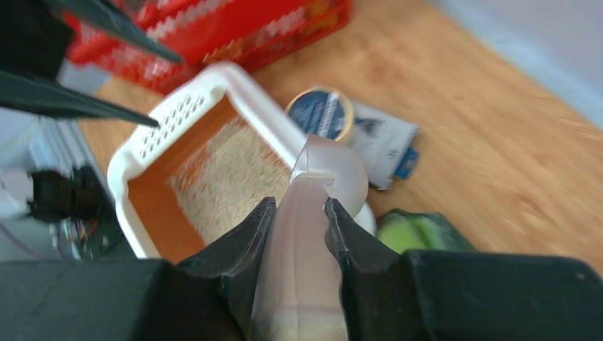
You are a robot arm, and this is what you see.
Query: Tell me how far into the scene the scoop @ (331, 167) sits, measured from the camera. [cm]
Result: 17
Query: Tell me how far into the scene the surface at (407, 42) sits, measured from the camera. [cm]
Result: 55
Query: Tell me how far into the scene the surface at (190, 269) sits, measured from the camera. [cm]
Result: 7
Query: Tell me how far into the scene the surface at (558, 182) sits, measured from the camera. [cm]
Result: 44
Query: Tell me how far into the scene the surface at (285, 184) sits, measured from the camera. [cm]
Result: 53
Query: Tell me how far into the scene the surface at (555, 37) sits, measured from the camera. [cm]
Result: 44
